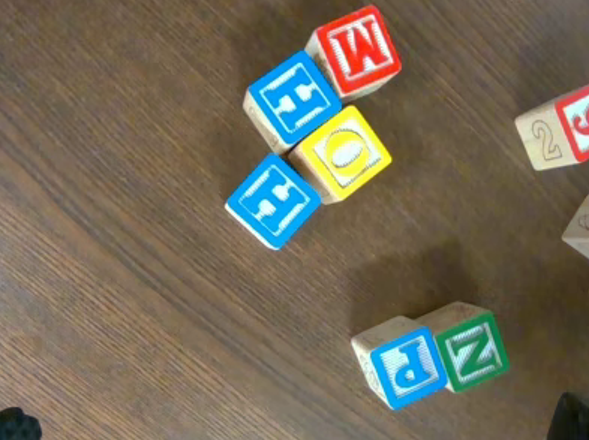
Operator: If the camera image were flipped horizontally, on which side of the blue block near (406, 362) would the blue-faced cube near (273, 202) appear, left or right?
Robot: Right
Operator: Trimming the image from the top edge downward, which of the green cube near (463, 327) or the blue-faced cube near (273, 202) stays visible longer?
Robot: The green cube
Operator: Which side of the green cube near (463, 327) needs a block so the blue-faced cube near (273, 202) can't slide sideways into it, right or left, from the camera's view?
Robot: Left
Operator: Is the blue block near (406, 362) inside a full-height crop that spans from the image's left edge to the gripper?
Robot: No
